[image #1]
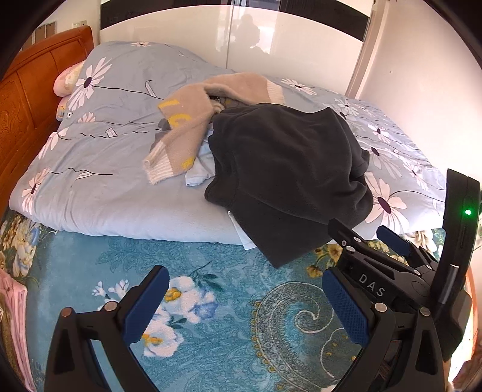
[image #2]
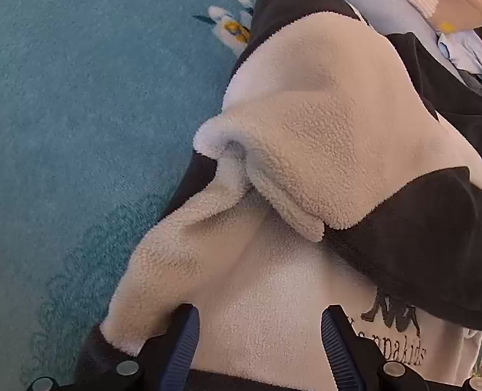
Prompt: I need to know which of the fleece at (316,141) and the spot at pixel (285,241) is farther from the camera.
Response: The spot at pixel (285,241)

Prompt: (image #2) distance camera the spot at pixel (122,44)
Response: 0.147 metres

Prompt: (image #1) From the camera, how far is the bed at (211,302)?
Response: 0.271 metres

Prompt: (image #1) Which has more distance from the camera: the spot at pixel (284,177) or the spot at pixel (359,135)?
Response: The spot at pixel (359,135)

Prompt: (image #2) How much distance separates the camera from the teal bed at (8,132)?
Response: 0.110 metres

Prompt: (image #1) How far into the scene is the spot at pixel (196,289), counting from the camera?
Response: 0.280 metres

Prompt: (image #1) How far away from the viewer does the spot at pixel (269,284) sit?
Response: 0.293 metres

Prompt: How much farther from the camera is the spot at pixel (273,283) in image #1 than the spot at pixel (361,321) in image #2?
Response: 0.129 metres

